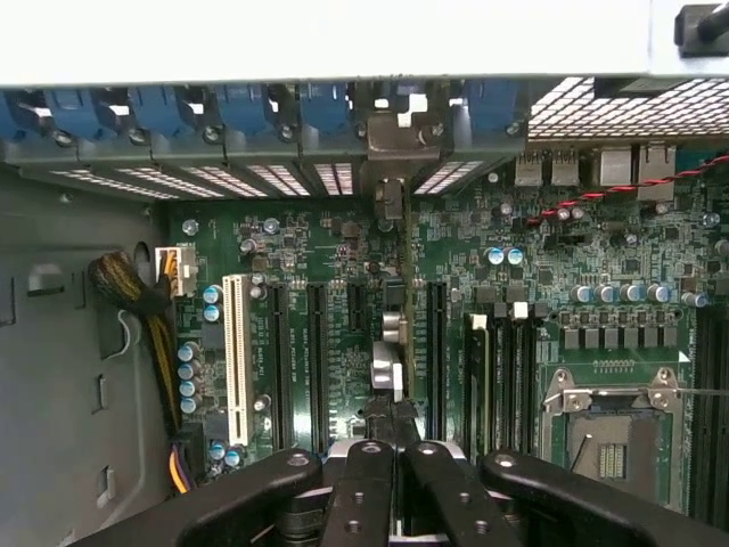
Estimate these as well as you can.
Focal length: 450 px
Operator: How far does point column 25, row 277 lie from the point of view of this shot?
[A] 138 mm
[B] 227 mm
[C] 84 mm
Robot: A
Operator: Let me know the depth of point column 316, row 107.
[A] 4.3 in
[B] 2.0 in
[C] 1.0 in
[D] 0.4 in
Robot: A
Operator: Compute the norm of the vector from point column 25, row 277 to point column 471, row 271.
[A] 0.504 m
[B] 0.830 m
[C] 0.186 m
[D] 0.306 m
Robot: C
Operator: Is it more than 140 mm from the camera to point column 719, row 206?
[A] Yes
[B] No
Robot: A
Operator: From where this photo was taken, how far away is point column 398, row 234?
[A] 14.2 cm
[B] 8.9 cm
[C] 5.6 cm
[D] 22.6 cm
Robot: D
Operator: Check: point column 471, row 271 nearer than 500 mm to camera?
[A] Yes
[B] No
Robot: A
